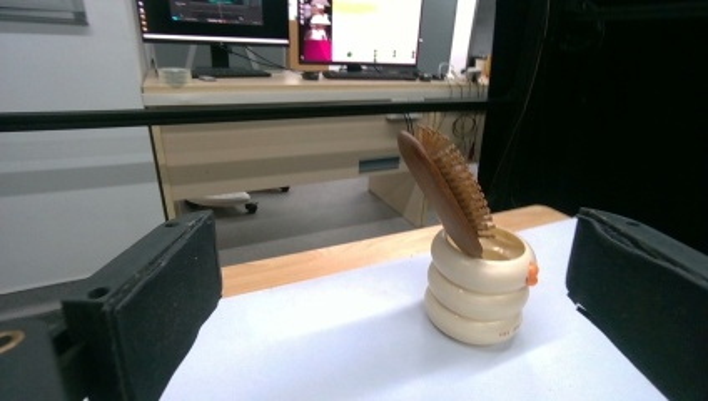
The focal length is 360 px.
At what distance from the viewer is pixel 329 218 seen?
1965mm

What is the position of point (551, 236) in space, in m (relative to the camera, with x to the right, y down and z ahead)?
(0.322, 0.059, 0.591)

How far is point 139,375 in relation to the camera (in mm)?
61

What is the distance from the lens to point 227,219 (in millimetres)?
1889

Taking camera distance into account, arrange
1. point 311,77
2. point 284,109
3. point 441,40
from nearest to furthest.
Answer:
1. point 284,109
2. point 311,77
3. point 441,40

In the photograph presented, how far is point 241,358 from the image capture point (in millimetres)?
343

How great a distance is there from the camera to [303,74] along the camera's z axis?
157.7 cm

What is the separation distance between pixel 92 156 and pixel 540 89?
5.318 ft

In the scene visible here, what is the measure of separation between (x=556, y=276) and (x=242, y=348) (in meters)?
0.407

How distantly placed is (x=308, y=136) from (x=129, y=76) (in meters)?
0.641

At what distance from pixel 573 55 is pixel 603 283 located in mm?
1619

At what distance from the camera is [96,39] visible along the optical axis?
3.530 feet

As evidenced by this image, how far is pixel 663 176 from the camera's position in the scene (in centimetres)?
121.5

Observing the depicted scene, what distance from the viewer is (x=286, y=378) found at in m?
0.324

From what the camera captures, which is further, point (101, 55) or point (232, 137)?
point (232, 137)

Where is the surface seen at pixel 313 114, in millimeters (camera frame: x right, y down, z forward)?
(-130, -267, 1125)

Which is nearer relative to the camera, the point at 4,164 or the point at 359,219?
the point at 4,164
